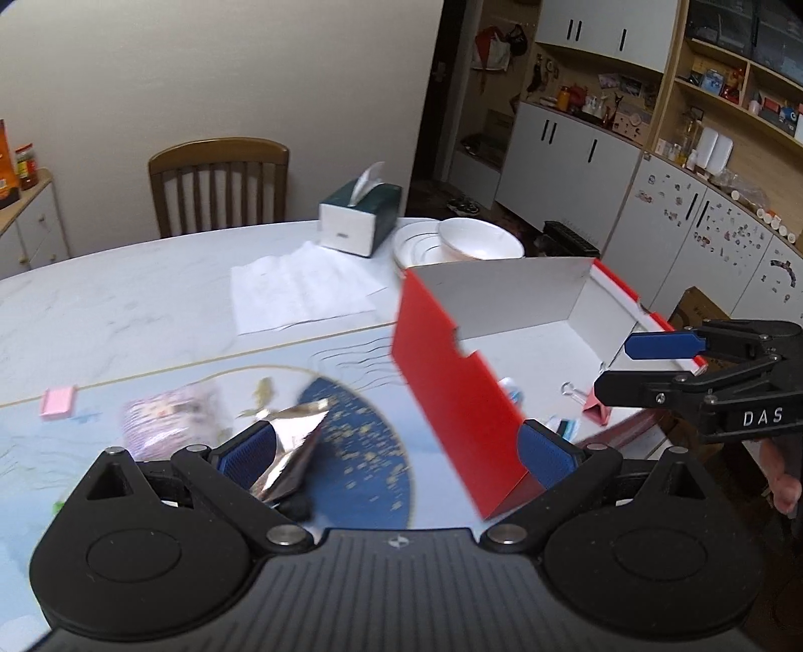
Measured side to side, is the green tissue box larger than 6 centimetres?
Yes

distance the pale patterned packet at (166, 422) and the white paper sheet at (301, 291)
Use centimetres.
25.1 centimetres

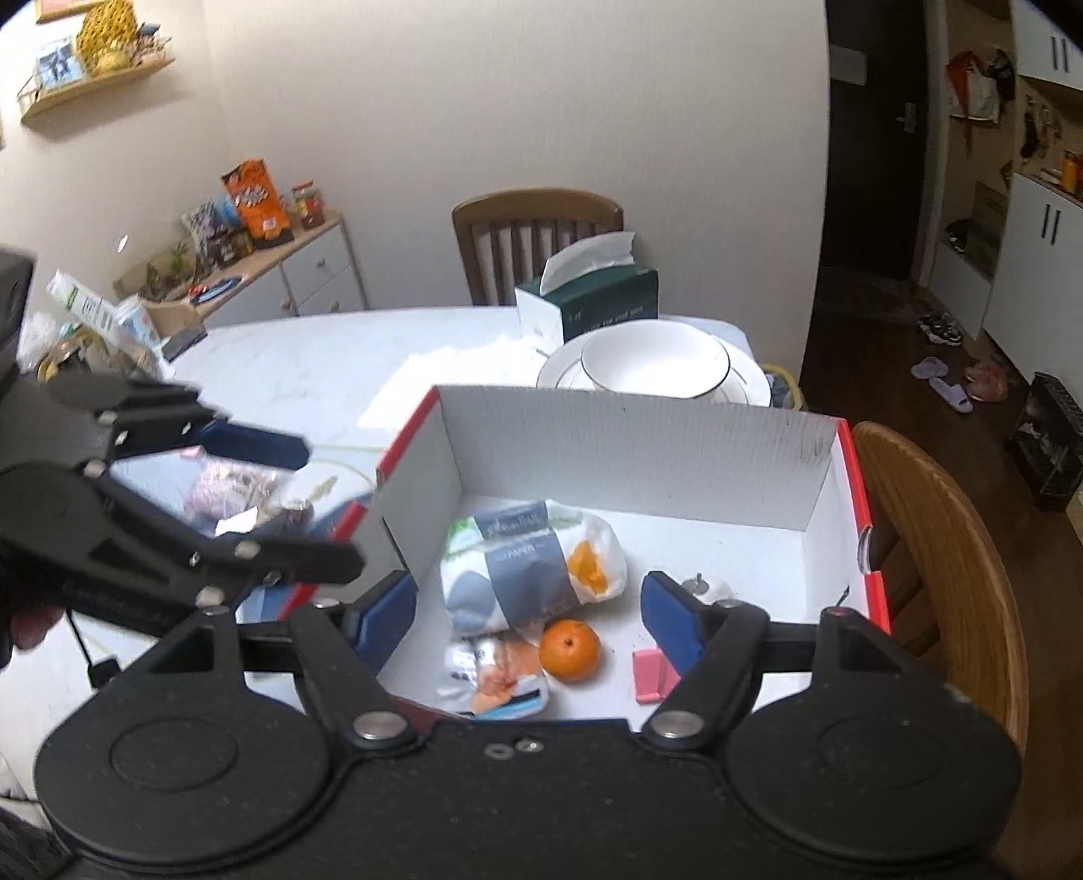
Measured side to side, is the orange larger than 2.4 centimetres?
Yes

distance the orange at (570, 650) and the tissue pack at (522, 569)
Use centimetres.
5.5 centimetres

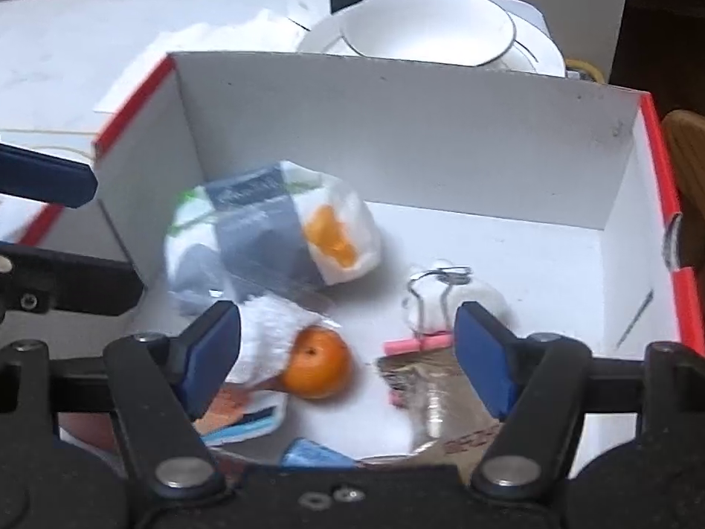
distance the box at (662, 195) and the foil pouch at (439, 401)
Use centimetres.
12.9 centimetres

